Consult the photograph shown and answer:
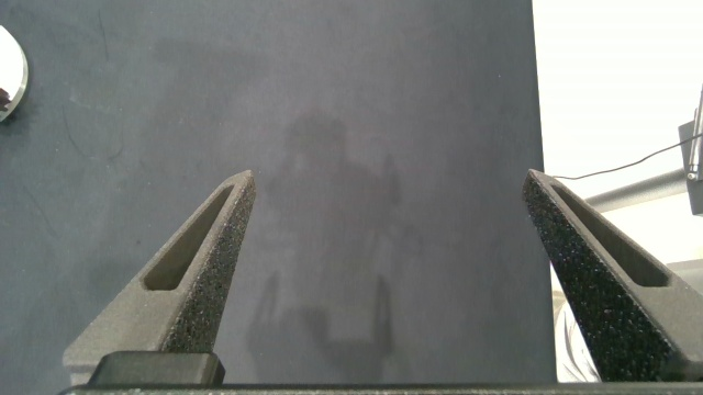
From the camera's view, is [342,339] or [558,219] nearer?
[558,219]

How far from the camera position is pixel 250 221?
332 mm

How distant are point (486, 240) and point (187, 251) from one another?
34.2cm

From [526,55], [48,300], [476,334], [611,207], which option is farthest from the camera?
[611,207]

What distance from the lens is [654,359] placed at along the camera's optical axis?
0.222ft

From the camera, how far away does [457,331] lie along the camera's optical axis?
1.146ft

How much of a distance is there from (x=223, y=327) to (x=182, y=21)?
1.002 ft

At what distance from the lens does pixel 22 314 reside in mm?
282

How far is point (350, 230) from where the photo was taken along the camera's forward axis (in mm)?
351

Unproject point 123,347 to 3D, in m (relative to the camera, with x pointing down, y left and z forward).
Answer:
(0.028, 0.043, 0.065)

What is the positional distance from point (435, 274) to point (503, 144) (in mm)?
172

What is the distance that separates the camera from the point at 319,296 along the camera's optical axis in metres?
0.331

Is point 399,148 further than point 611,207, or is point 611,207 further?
point 611,207

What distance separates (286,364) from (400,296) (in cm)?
12.1

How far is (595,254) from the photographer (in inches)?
3.32

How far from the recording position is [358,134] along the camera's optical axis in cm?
37.4

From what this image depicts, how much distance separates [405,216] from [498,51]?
0.245 meters

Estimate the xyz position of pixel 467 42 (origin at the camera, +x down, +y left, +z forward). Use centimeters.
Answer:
(-18.8, -13.4, 42.9)

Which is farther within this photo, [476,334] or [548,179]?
[476,334]

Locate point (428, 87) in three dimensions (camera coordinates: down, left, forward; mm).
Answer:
(-126, -82, 404)

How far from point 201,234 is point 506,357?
356 millimetres

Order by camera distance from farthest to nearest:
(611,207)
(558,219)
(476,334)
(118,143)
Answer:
(611,207), (476,334), (118,143), (558,219)

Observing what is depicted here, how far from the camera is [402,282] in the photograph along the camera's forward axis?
350mm
